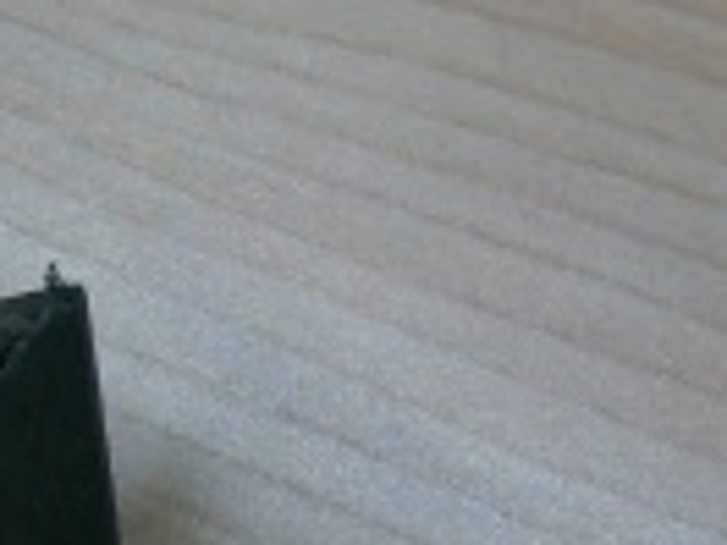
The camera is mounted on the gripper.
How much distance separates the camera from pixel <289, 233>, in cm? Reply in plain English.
Seen from the camera, pixel <289, 233> lies at a depth of 11.1 cm.
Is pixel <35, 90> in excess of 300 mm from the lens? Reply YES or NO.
NO.
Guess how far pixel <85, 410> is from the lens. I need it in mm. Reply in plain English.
Looking through the camera, pixel <85, 410> is about 82 mm away.
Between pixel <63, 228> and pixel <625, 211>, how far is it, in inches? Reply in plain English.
Measured in 3D, the distance from pixel <625, 211> to pixel <63, 228> is 2.0 in.
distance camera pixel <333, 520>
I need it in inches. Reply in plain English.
From the lens, pixel <333, 520> is about 3.9 in away.
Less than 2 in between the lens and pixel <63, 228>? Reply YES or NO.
NO.
